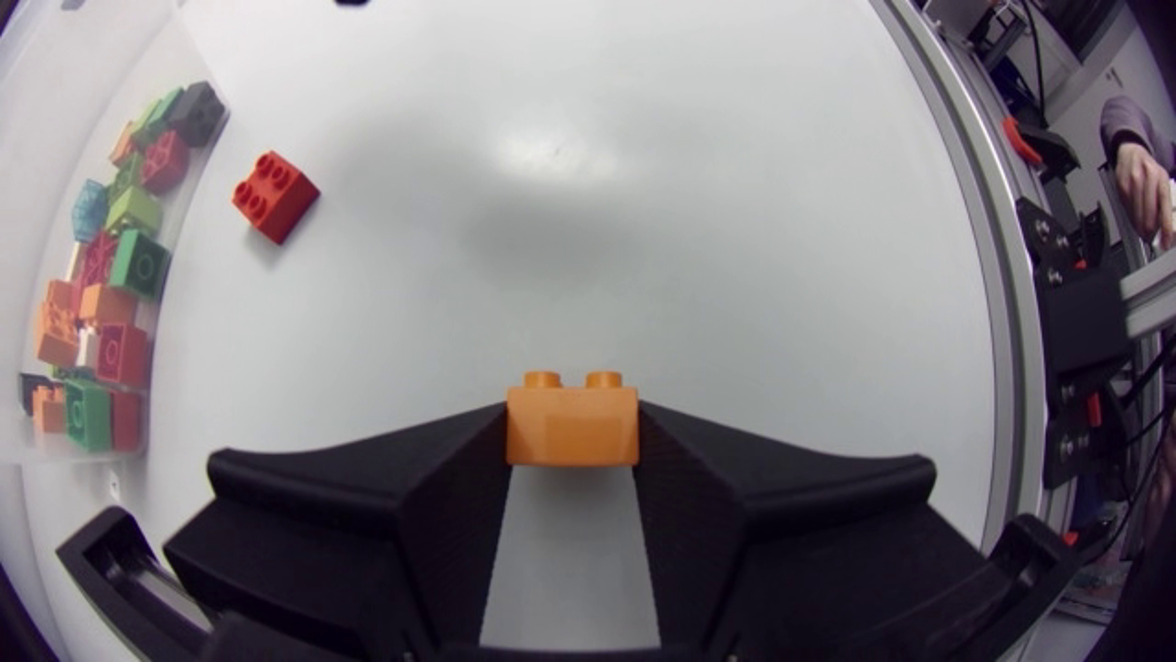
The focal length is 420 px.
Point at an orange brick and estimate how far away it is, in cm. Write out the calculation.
Pixel: (570, 423)
Edge pixels: (572, 388), (572, 466)
Span in the image = 466 - 388 = 78 px
True span ~ 1.9 cm
Depth = focal length * true span / span in the image = 420 * 1.9 / 78 = 10.2 cm
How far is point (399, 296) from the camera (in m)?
0.148
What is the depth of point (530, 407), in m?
0.095
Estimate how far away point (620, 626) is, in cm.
11.2
